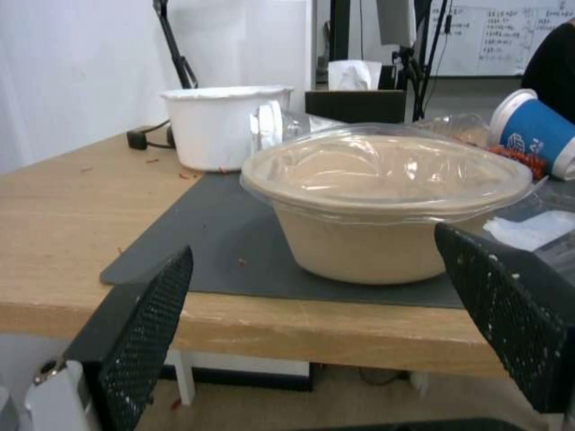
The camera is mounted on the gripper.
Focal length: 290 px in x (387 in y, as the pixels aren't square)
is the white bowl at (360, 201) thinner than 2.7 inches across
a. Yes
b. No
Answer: b.
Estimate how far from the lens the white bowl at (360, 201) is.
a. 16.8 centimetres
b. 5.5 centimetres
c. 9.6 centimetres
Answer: a.
